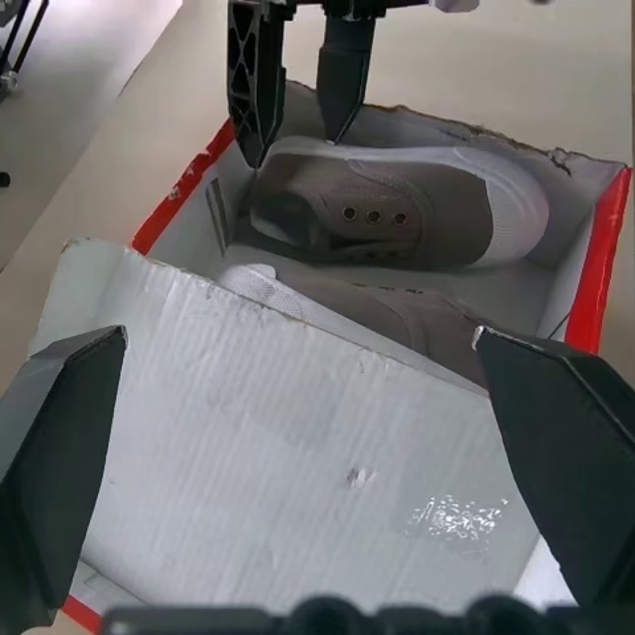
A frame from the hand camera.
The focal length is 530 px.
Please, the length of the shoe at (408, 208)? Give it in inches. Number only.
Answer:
6.2
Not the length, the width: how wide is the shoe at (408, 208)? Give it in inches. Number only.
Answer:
2.5
